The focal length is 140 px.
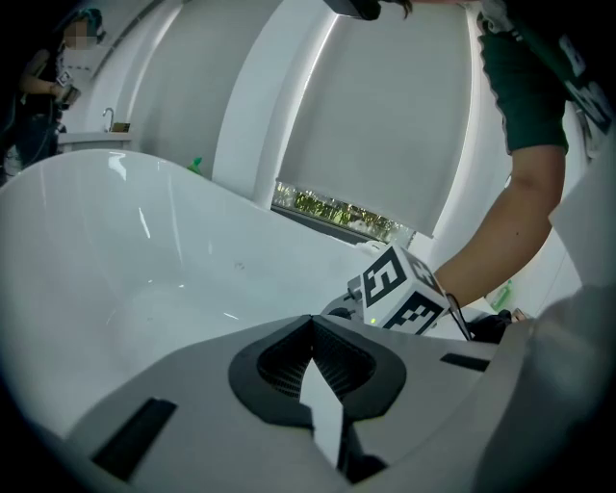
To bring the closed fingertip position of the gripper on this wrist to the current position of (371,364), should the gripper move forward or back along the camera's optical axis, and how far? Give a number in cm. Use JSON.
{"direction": "back", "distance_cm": 5.7}

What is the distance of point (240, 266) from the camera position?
1.501 feet

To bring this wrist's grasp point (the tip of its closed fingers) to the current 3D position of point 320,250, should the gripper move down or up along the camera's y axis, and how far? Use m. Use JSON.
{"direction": "up", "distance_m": 0.043}

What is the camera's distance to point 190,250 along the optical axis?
461mm

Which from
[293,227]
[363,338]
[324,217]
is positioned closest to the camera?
[363,338]

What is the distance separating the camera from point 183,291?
0.475m

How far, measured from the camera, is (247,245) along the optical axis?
431mm

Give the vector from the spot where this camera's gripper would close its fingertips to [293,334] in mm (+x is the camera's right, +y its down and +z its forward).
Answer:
(-19, 0, -30)

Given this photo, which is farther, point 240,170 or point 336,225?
point 336,225

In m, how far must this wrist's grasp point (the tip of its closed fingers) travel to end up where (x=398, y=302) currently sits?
0.060

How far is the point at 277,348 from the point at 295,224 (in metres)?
0.338

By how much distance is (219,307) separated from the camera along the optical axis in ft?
1.581

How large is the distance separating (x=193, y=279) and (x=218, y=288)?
124 mm

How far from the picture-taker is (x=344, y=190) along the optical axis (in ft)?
1.846

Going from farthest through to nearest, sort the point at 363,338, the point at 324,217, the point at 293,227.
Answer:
the point at 324,217 → the point at 293,227 → the point at 363,338

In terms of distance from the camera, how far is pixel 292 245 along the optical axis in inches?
15.85

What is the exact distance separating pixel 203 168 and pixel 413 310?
94.5 centimetres

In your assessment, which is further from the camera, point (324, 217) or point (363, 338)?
point (324, 217)

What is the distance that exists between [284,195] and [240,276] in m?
0.433

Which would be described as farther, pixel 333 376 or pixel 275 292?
pixel 275 292

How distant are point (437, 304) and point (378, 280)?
5.5cm

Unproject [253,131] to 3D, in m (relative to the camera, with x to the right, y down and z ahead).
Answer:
(-0.193, -0.392, 0.399)

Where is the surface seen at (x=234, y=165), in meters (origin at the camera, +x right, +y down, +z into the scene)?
(-0.275, -0.295, 0.450)

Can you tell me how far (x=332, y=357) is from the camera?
0.263 ft

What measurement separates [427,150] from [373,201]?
0.328 metres

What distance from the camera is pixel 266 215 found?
0.391 metres

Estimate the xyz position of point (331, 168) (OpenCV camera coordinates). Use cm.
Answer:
(8.4, -31.7, 54.0)
